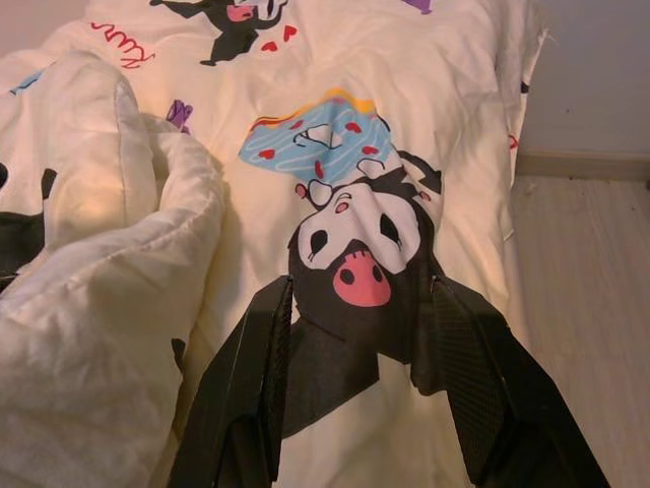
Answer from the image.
nearer the camera, the surface at (46, 123) or the surface at (88, 193)	the surface at (88, 193)
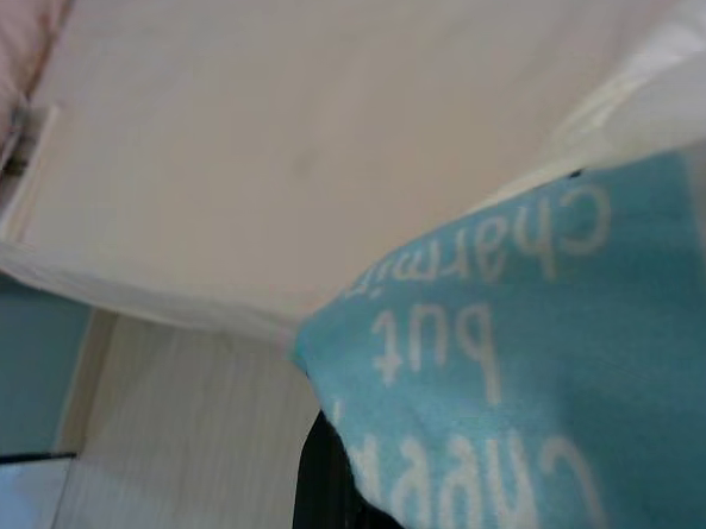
nearer the camera, the surface at (5, 243) or the surface at (314, 482)	the surface at (314, 482)
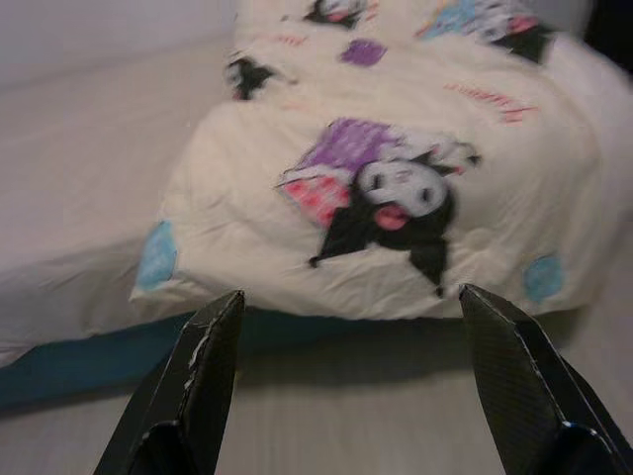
nearer the camera, the surface at (63, 165) or the surface at (399, 284)	the surface at (399, 284)
